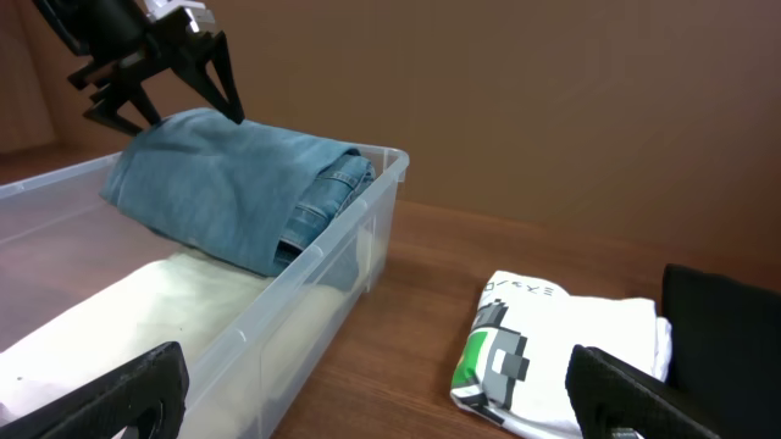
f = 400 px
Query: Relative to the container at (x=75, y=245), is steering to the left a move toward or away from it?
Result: toward
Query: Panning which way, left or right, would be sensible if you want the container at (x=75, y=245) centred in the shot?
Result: left
